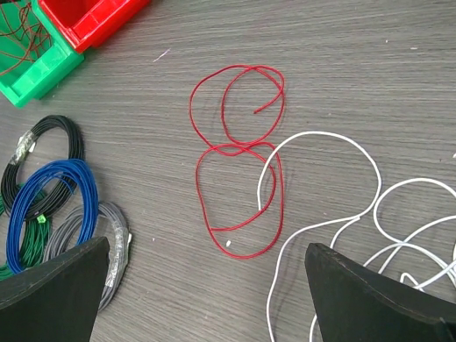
Is the blue coil near (x=74, y=170) positioned left of the gripper?
a: Yes b: No
a
Should the blue coil near (x=74, y=170) go down or up in the frame in order to reach the red bin near (x=86, y=22)?
a: down b: up
b
Quick one: is the red bin near (x=86, y=22) right or left of the gripper in the frame?
a: right b: left
b
